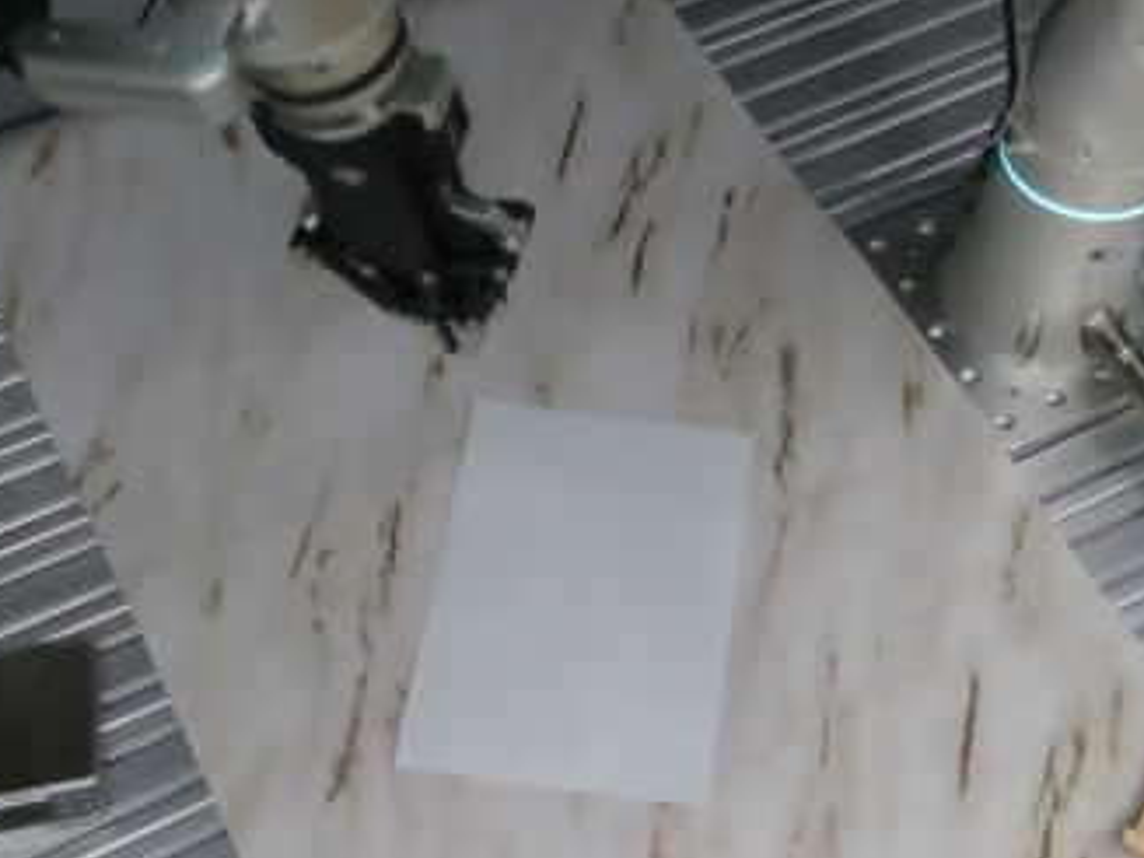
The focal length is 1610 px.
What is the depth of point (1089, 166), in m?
1.038
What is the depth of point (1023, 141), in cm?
106.4
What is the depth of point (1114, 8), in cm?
93.3
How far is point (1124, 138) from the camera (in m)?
1.012
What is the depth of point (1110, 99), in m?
0.988
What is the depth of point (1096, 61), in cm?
97.2
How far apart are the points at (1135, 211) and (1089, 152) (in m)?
0.071
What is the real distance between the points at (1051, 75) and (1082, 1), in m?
0.058
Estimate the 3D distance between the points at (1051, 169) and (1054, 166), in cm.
0.5
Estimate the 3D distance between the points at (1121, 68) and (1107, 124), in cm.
4.6
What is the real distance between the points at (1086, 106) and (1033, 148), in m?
0.061
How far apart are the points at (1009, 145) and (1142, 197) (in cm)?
9.5
